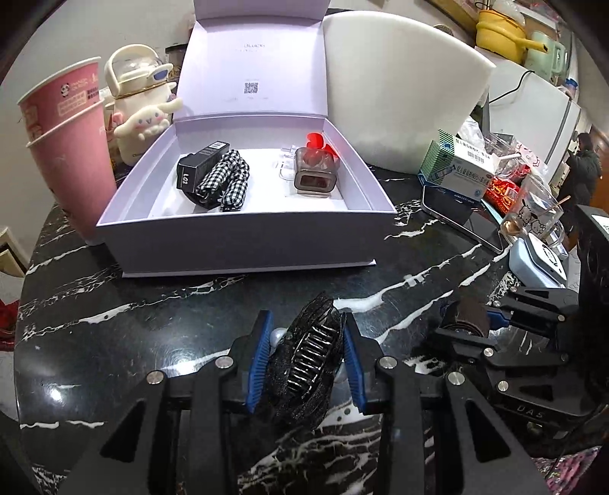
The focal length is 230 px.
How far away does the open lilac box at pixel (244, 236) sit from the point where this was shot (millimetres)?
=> Somewhere near 151 mm.
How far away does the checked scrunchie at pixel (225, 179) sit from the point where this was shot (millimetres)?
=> Somewhere near 210 mm.
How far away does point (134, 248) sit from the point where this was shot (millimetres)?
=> Somewhere near 139 mm.
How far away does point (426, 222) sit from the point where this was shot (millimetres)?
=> Somewhere near 258 mm.
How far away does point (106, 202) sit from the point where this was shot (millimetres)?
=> Somewhere near 159 mm.
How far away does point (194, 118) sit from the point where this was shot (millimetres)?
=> Somewhere near 257 mm.
